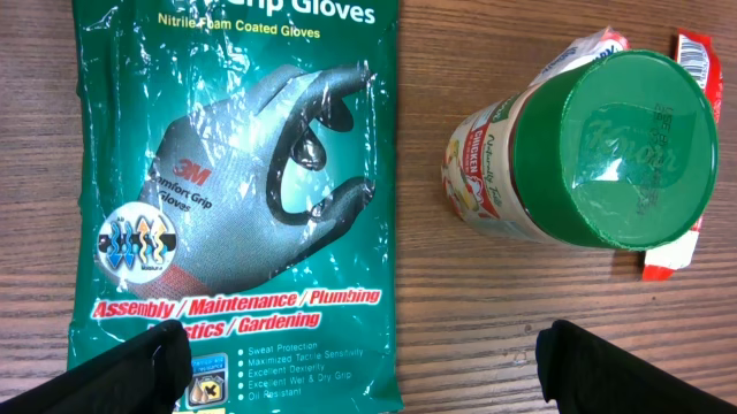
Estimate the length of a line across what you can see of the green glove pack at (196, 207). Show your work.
Actual span ≈ 12.9 cm
Endpoints: (81, 207), (394, 207)
Span in the image = 394 - 81 = 313 px
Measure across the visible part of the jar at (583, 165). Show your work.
Actual span ≈ 5.9 cm
Endpoints: (552, 78), (613, 247)
Span in the image = √((613 - 552)² + (247 - 78)²) = 180 px
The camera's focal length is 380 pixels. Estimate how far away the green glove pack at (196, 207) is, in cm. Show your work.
Distance from the camera = focal length × actual span / span in the image = 380 × 12.9 / 313 = 15.7 cm
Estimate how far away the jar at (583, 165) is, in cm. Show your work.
Distance from the camera = focal length × actual span / span in the image = 380 × 5.9 / 180 = 12.5 cm
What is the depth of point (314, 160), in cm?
16.4
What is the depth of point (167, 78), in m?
0.149
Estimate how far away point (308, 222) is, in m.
0.163
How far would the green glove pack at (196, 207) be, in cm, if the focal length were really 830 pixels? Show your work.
Distance from the camera = focal length × actual span / span in the image = 830 × 12.9 / 313 = 34.2 cm
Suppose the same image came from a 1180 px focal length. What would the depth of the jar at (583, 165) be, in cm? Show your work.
Distance from the camera = focal length × actual span / span in the image = 1180 × 5.9 / 180 = 38.7 cm
